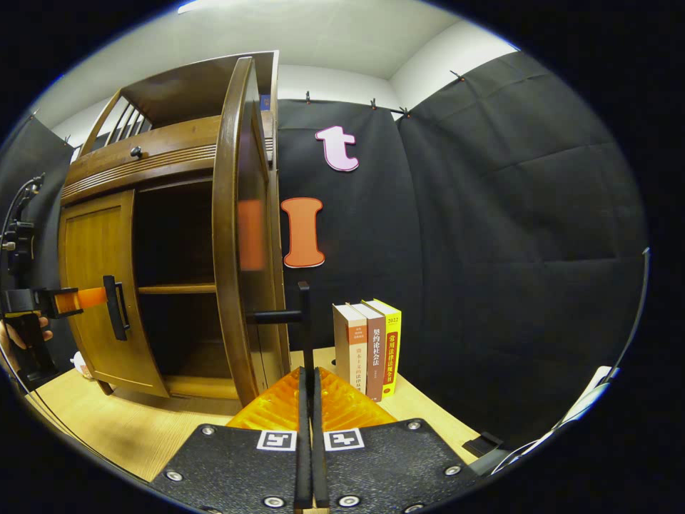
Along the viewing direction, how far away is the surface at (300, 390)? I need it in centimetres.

Around 9.9 cm.

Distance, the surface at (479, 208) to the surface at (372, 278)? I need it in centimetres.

Around 59.3 cm.

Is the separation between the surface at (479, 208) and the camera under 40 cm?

No.

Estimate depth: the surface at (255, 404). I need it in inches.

Around 3.2 in.

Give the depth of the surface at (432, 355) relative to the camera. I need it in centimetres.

Around 98.9 cm.

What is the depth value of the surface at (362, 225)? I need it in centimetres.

Around 102.8 cm.

